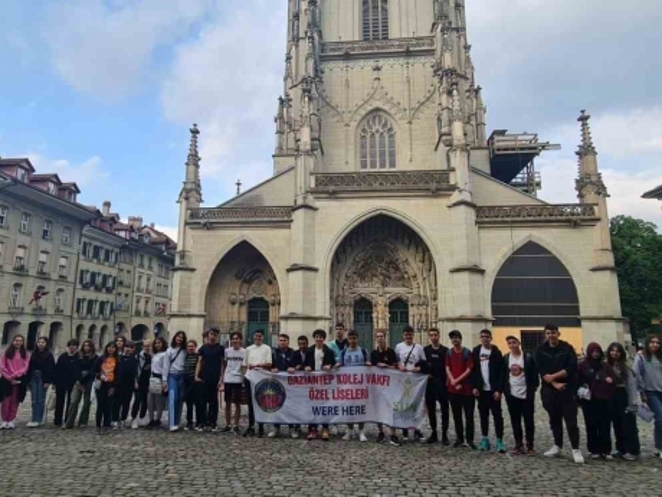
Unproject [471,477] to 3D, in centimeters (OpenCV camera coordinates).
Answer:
(153, 250, 507)

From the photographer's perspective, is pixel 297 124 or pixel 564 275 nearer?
pixel 564 275

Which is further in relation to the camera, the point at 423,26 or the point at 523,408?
the point at 423,26

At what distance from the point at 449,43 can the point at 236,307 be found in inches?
702

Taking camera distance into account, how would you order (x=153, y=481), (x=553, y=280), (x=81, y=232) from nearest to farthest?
(x=153, y=481) → (x=553, y=280) → (x=81, y=232)

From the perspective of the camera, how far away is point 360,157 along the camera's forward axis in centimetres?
2635

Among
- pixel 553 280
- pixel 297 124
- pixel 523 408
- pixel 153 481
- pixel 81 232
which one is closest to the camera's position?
pixel 153 481

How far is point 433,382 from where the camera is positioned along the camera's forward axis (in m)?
6.79

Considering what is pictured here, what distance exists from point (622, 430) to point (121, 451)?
645cm

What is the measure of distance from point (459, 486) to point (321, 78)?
2500 cm

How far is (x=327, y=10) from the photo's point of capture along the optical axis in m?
29.4

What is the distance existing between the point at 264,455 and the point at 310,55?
918 inches

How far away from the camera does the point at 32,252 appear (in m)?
29.6

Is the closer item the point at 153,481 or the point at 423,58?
the point at 153,481

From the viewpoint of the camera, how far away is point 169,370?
24.9 feet

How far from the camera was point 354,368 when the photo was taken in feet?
24.0

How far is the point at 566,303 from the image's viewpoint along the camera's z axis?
20.1m

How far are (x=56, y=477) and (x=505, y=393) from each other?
5.42m

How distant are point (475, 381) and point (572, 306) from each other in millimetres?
16064

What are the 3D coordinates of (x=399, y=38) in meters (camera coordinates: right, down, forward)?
(4.08, -12.56, 27.67)

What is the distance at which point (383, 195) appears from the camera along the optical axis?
2117cm

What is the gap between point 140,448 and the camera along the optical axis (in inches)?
243

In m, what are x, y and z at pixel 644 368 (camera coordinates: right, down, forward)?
(4.14, 1.58, 6.18)
